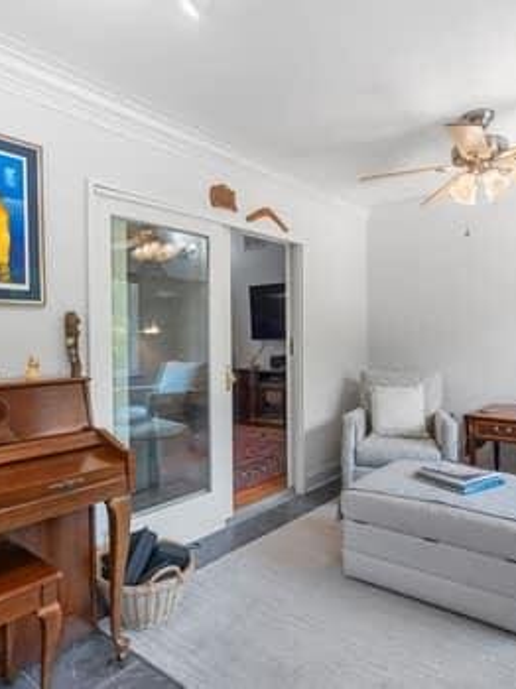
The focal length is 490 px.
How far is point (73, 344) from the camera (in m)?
2.266
